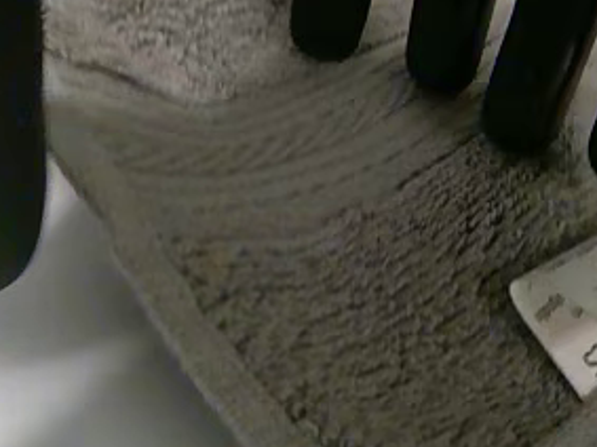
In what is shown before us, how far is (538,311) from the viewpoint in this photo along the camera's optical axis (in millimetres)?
130

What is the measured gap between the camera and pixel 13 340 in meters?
0.114

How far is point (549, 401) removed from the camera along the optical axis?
0.120m

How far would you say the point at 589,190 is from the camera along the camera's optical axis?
0.154 meters

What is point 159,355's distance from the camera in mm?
116

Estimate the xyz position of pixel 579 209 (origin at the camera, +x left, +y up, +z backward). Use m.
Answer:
(-0.051, 0.003, -0.150)

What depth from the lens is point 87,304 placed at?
4.73 inches

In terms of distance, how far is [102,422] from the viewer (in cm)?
10.8

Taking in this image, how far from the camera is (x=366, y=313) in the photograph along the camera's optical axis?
126mm

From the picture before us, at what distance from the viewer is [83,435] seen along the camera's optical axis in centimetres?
10.7
